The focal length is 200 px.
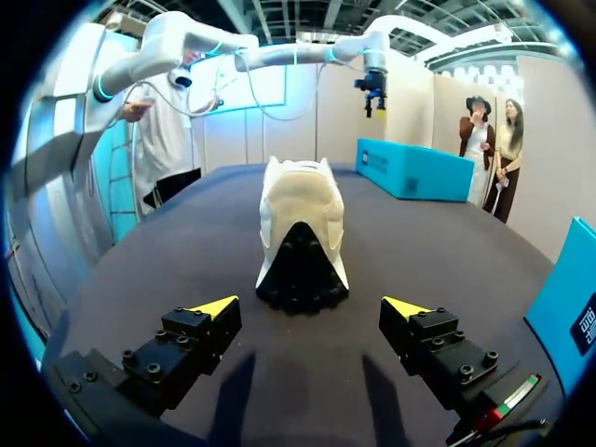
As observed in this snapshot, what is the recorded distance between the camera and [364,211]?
1.271 ft

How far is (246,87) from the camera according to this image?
1.39 meters

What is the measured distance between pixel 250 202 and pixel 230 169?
0.50 m

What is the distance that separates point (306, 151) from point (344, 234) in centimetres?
180.5

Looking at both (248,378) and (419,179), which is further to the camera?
(419,179)

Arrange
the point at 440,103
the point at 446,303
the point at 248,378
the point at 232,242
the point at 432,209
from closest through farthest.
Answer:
the point at 248,378 < the point at 446,303 < the point at 232,242 < the point at 432,209 < the point at 440,103

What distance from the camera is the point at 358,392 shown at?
10.0 centimetres

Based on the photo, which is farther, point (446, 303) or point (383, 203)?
point (383, 203)

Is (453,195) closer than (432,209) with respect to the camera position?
No

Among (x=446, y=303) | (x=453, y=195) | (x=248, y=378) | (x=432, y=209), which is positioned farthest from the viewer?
(x=453, y=195)

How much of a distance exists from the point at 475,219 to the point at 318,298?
0.48 meters

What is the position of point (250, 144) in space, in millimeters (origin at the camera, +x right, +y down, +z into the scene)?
(-599, -847, 1778)

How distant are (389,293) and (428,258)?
4.10 inches

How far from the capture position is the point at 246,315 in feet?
0.54

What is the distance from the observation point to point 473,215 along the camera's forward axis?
1.309 feet

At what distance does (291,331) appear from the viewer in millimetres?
152

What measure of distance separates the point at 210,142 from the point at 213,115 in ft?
0.97

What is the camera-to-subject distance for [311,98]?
1628 millimetres

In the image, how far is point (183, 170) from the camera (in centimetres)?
75.3

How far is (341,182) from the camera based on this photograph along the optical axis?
58.4 cm

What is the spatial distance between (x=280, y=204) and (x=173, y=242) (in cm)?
24.3

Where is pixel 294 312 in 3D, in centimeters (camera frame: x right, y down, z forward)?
(-1.5, 7.8, 17.1)

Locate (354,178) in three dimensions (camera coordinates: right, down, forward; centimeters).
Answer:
(15.1, -17.6, 65.1)
